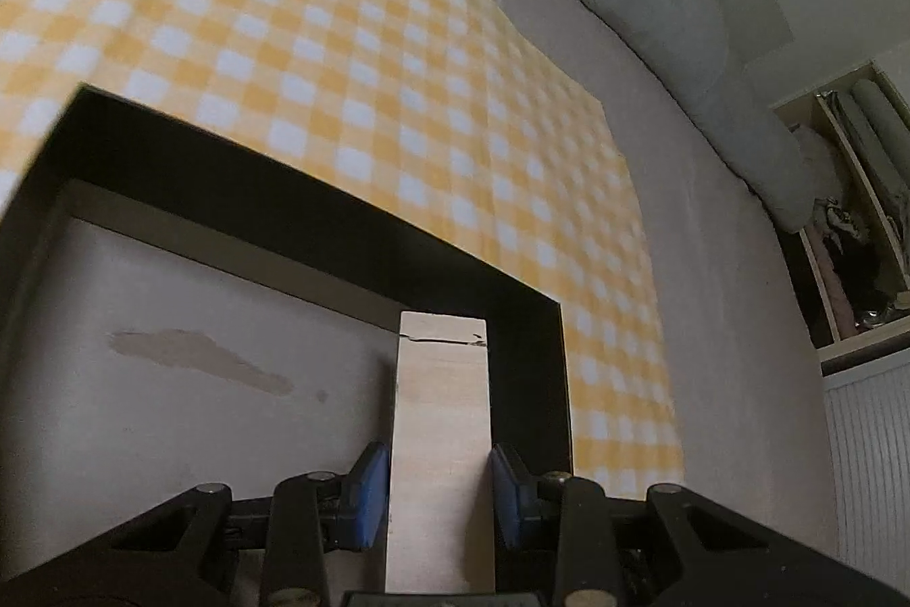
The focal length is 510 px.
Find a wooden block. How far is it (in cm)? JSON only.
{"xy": [441, 549], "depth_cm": 12.8}
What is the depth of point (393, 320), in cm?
22.3
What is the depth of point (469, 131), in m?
0.34
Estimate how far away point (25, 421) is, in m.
0.12
